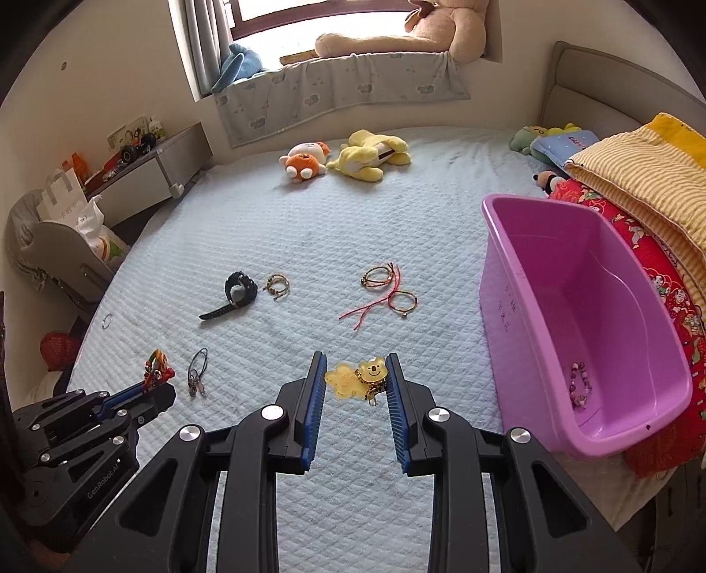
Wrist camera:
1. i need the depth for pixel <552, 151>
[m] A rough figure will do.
0.67 m.
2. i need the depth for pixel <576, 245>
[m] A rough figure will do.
0.35 m.
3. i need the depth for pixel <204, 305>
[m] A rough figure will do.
0.52 m.
